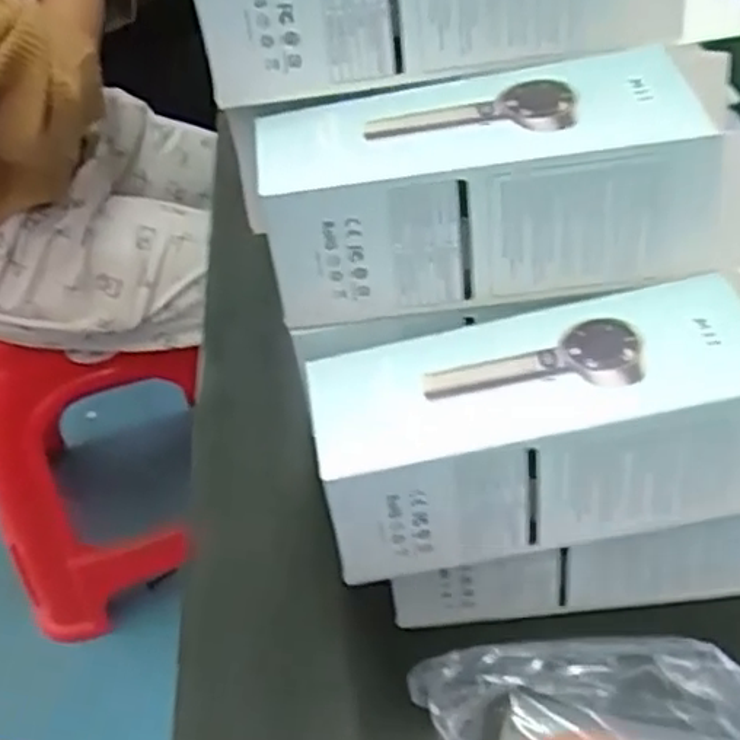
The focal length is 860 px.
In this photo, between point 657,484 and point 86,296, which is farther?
point 86,296

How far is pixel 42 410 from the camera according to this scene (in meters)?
1.061

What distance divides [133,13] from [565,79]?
0.842 m

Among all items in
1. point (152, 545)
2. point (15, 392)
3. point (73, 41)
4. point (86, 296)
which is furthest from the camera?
point (152, 545)

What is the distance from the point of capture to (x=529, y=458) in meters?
0.282

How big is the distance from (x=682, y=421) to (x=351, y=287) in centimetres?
12.7

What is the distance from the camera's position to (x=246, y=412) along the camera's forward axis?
21.03 inches

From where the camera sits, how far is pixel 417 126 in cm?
32.0

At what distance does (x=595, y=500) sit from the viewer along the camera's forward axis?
0.297 m

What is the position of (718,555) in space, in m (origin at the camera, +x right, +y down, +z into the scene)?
(0.138, 0.074, 0.328)

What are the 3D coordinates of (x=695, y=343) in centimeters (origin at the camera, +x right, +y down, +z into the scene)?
(11.5, -1.0, 29.6)

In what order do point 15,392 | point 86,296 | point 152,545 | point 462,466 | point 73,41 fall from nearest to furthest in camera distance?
1. point 462,466
2. point 73,41
3. point 86,296
4. point 15,392
5. point 152,545

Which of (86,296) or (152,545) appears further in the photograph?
(152,545)

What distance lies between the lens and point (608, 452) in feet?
0.927

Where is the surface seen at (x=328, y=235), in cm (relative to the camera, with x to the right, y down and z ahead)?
(-1.4, -4.7, 30.5)

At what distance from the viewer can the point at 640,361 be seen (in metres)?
0.292

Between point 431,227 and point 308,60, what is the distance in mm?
78

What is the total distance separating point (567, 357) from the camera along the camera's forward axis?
0.297 meters

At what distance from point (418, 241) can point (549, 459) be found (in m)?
0.091

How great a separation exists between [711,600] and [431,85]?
239 mm

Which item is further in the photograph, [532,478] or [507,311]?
[507,311]

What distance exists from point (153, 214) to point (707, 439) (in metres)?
0.822

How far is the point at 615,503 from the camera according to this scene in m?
0.300
